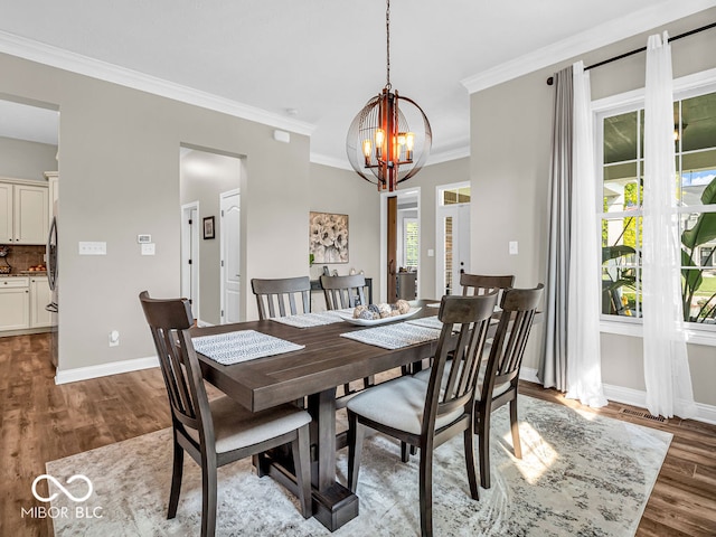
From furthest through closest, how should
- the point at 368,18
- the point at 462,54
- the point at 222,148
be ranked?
the point at 222,148, the point at 462,54, the point at 368,18

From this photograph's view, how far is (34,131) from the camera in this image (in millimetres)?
5184

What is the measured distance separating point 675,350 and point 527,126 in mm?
2084

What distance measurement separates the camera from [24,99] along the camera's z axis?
3.19 m

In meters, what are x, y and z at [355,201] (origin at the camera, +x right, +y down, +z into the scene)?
(-0.05, -1.21, 7.02)

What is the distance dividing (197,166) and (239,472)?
5.46m

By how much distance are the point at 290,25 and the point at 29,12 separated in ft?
5.97

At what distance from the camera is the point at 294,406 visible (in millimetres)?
1659

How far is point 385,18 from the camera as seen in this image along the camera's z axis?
2.77 meters

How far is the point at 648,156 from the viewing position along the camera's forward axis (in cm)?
270

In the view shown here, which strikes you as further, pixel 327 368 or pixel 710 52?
pixel 710 52

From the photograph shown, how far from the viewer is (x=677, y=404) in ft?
8.64

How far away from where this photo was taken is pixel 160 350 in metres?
1.44

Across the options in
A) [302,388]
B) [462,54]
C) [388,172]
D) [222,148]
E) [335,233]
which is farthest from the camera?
[335,233]

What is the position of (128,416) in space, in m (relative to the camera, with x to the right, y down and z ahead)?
(-1.61, 1.04, 2.71)

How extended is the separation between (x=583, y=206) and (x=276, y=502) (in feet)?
9.47

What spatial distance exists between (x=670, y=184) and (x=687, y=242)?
0.45 meters

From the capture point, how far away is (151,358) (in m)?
3.87

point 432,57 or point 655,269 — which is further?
point 432,57

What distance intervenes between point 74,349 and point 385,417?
126 inches

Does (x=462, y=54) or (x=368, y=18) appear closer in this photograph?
(x=368, y=18)

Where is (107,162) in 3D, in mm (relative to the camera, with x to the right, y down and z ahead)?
(-2305, -975, 3568)

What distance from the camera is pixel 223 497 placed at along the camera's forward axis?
5.85ft
